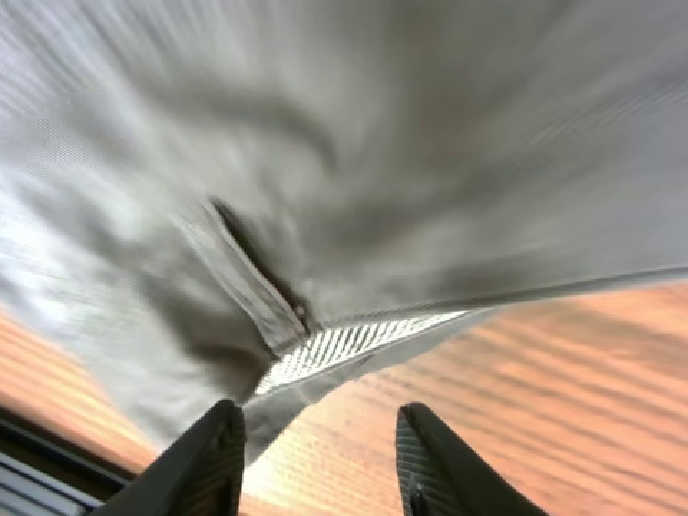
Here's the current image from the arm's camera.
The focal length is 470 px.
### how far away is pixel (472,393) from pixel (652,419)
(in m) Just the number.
0.057

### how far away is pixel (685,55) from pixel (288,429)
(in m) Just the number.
0.174

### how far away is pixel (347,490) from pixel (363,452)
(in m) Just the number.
0.028

